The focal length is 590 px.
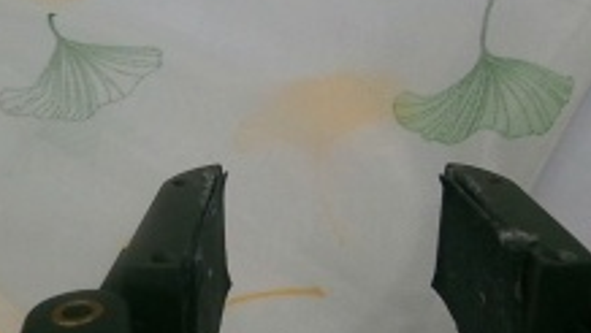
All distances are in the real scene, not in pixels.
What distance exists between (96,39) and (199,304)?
17.0 cm

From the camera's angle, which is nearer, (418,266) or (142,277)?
(142,277)

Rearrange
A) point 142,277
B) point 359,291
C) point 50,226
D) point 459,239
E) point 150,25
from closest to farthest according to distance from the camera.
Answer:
point 142,277 → point 459,239 → point 359,291 → point 50,226 → point 150,25

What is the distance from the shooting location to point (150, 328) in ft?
0.23

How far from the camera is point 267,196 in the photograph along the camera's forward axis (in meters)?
0.18

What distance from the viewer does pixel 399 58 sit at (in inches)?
7.61

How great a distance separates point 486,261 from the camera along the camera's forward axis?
0.274 ft

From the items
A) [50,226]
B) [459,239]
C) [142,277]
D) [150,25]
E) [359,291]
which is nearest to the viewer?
[142,277]

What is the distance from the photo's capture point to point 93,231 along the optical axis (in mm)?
181

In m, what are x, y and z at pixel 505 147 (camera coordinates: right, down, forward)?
(0.061, -0.005, 0.172)

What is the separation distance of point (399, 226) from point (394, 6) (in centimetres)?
8.2

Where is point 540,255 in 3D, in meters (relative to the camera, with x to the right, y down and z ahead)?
(0.030, 0.011, 0.072)

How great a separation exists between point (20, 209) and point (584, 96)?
0.585ft

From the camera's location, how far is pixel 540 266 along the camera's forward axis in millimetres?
71

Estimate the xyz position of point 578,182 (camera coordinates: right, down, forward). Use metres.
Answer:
(0.079, 0.005, 0.163)

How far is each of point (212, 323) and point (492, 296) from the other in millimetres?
40

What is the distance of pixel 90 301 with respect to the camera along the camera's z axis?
0.229 ft

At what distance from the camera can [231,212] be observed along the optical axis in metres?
0.18

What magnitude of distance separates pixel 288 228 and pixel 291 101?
4.5 cm

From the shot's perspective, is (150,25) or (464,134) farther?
(150,25)

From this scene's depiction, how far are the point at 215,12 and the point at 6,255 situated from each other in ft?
0.36

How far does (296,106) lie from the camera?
191 millimetres

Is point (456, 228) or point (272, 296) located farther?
point (272, 296)
